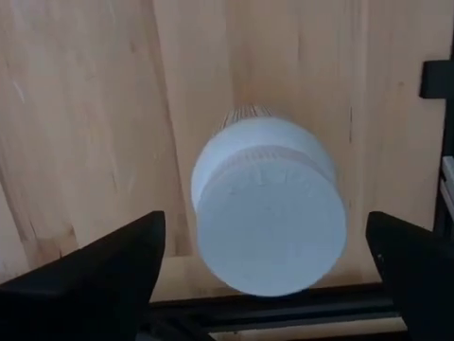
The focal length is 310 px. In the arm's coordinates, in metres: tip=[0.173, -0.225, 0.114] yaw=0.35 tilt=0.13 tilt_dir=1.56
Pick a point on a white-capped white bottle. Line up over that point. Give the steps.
White-capped white bottle: at (268, 218)
Spot straight below the gripper: (271, 226)
Error right in the image ≈ -0.002 m
Error up in the image ≈ 0.007 m
Image right, in the arm's axes = (cos(yaw), sin(yaw)) = (cos(0.35), sin(0.35)) = (0.939, 0.343)
Image up, in the arm's axes = (-sin(yaw), cos(yaw)) = (-0.343, 0.939)
Move = error right * image right + error up * image up = -0.002 * (0.939, 0.343) + 0.007 * (-0.343, 0.939) = (-0.004, 0.006) m
New position = tip + move = (0.173, -0.225) + (-0.004, 0.006) = (0.169, -0.219) m
Length of the move = sqrt((-0.004)^2 + 0.006^2) = 0.007 m
Lined up before the move (within 0.02 m)? 0.007 < 0.02, so yes
